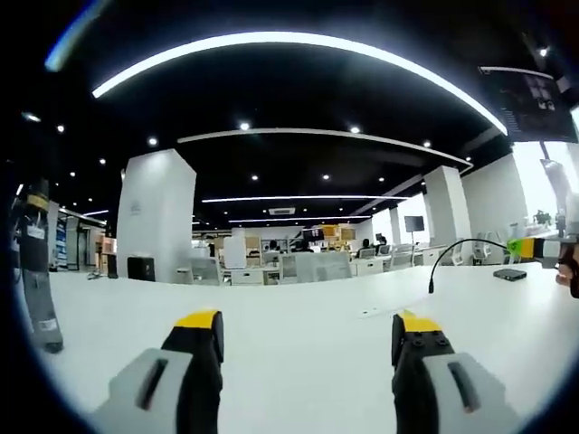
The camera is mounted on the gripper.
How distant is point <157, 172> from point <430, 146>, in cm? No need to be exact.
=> 515 cm
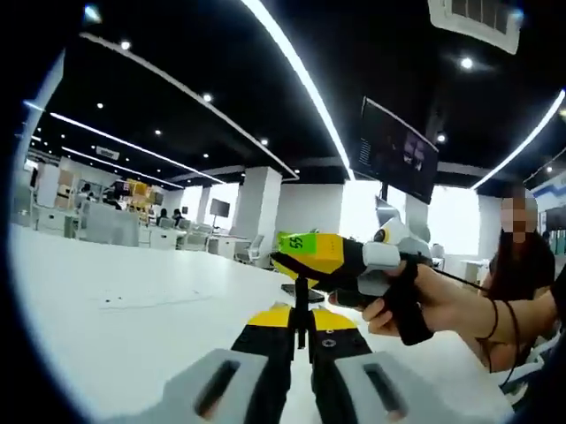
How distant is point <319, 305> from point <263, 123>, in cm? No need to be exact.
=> 343 cm
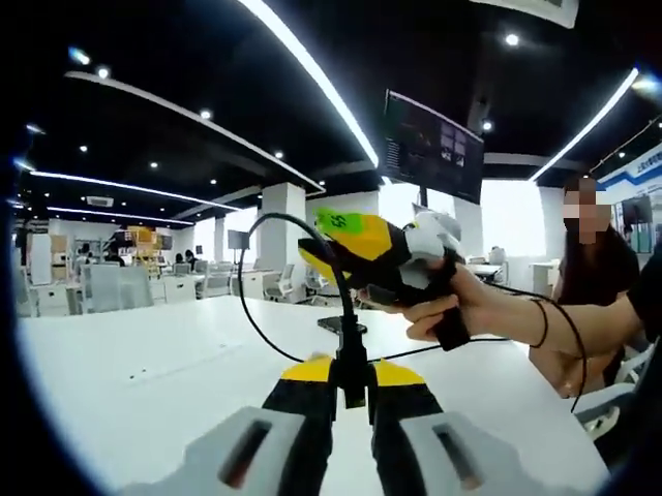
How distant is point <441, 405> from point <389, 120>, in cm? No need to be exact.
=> 82 cm
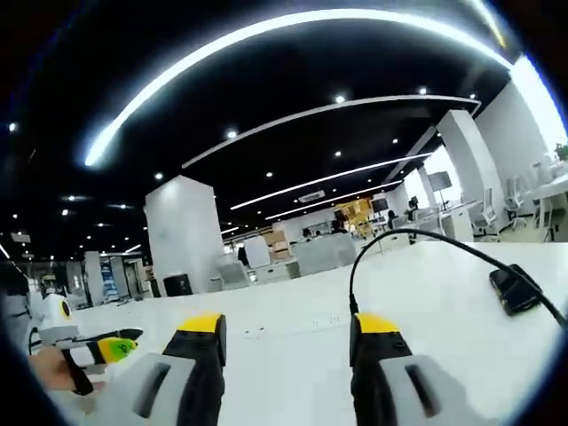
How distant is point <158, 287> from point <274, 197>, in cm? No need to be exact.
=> 405 cm
